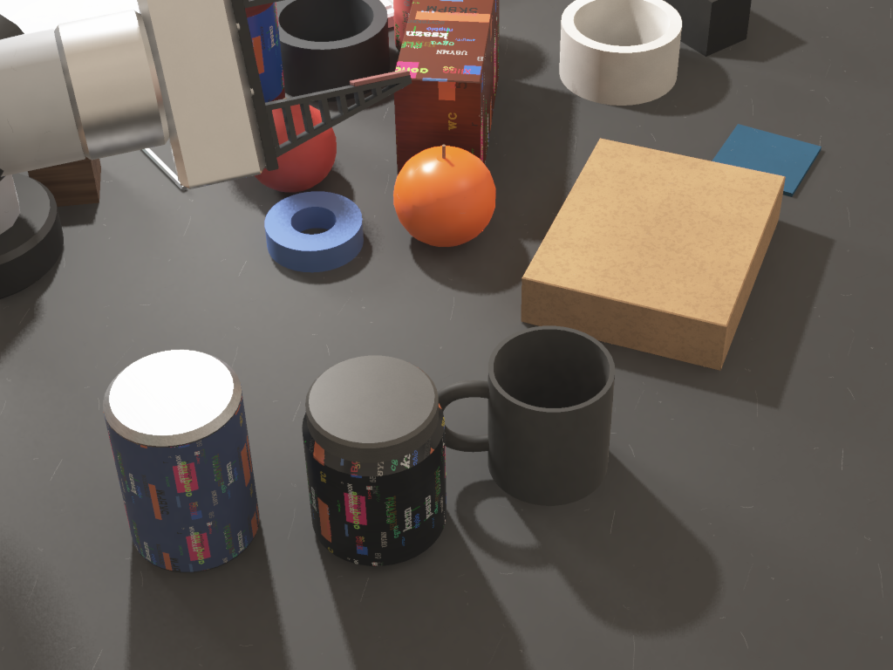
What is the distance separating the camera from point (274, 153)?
0.821 metres

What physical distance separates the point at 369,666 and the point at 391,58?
610 millimetres

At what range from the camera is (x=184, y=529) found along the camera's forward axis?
0.851 metres

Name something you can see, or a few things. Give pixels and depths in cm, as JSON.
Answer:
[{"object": "box", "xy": [654, 252], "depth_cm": 102.8}]

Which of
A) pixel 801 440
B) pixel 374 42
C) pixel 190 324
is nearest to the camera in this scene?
pixel 801 440

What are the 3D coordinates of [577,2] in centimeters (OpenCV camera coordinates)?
(10.6, -26.8, 125.5)

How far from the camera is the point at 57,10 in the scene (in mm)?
1345

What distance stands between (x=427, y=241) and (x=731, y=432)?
255 mm

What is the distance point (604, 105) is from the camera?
122.9 centimetres

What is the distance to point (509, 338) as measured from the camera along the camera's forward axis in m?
0.910

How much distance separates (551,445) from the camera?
88.1 centimetres

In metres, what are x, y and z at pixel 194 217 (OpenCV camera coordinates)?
(-0.182, -0.085, 1.128)

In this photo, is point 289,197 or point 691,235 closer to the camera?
point 691,235

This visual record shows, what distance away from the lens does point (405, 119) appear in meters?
1.107

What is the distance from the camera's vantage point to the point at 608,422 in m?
0.898

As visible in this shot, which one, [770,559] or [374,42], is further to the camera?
[374,42]

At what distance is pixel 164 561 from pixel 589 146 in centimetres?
49.4

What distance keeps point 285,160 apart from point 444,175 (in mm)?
126
